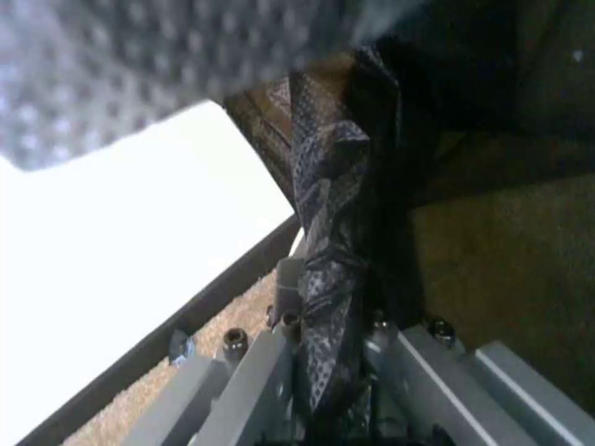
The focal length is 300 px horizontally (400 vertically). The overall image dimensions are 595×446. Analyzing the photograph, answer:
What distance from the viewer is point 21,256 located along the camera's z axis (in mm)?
341

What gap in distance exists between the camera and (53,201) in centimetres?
32.7

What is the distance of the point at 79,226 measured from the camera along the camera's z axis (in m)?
0.352

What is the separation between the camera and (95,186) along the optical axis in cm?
33.8

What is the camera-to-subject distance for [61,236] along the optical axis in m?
0.349

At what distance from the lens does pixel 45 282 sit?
36.3 cm

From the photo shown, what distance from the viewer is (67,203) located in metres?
0.335

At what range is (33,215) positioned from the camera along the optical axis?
1.067 ft

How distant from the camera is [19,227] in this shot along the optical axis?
1.065 feet

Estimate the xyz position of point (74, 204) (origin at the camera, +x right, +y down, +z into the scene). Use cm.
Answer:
(-25.0, -1.8, 33.8)
